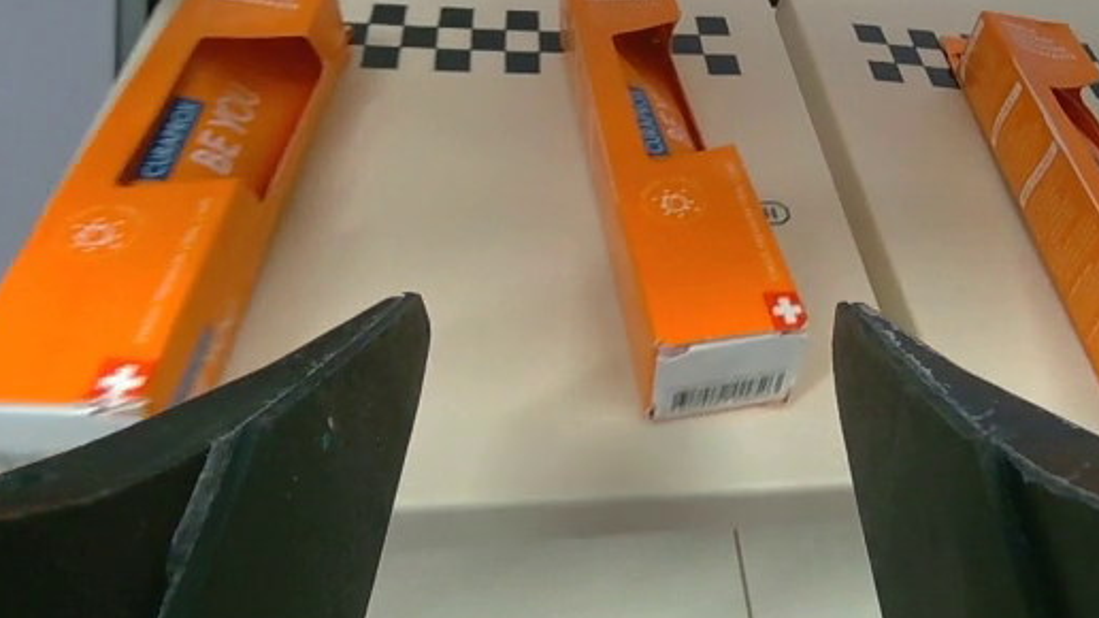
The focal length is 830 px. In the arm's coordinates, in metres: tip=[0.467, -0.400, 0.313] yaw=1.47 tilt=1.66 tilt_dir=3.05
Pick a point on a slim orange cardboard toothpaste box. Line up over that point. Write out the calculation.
Slim orange cardboard toothpaste box: pixel (113, 314)
Spot straight below the gripper: (604, 479)
Gap right in the picture ≈ -0.100 m
Gap up in the picture ≈ 0.012 m
Picture right, in the arm's axes = (cos(yaw), sin(yaw)) = (cos(1.47), sin(1.47)) = (0.101, 0.995)
Picture up, in the arm's axes = (-sin(yaw), cos(yaw)) = (-0.995, 0.101)
Move = gap right × picture right + gap up × picture up = -0.100 × (0.101, 0.995) + 0.012 × (-0.995, 0.101) = (-0.022, -0.098) m
Goal = tip + move = (0.467, -0.400) + (-0.022, -0.098) = (0.445, -0.498) m
Length of the move = √((-0.022)² + (-0.098)²) = 0.100 m
Lined up to begin with (within 0.02 m)? 0.100 ≥ 0.02, so no
